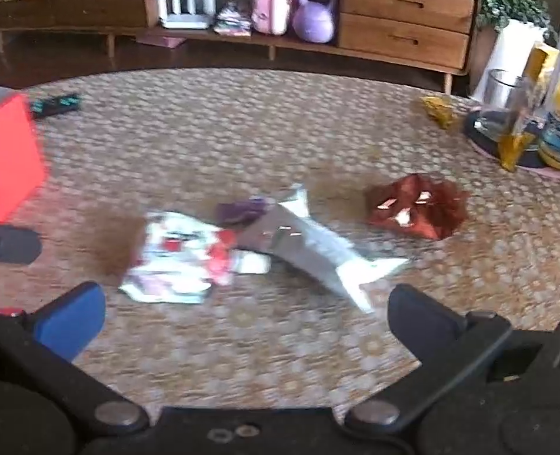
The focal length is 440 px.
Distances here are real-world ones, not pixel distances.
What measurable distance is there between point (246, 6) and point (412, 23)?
28.13 inches

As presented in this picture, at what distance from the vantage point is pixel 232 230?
14.71 inches

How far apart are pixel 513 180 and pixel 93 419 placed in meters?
0.515

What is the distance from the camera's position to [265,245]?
350 mm

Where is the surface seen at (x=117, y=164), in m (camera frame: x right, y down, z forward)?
(-0.182, -0.068, 0.464)

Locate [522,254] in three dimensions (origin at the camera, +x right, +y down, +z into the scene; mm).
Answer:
(235, 31, 379)

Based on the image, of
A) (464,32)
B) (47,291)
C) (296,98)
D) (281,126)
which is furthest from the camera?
(464,32)

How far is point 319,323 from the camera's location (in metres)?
0.325

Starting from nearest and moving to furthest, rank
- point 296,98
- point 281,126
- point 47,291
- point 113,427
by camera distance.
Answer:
point 113,427 → point 47,291 → point 281,126 → point 296,98

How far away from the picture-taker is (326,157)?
48.6cm

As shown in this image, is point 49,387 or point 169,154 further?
point 169,154

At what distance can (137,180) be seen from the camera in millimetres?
444

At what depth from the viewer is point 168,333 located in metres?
0.311

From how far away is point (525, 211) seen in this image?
426mm

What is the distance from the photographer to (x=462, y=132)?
53.8 centimetres

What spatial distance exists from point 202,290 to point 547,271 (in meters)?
0.316

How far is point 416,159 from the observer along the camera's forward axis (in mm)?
488

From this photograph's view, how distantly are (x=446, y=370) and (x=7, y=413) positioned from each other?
0.236ft

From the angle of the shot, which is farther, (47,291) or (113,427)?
(47,291)

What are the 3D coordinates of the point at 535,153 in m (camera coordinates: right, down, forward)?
(0.337, -0.088, 0.501)

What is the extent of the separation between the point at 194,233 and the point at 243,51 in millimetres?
1797

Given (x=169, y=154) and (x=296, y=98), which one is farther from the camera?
(x=296, y=98)

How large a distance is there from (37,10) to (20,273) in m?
2.129
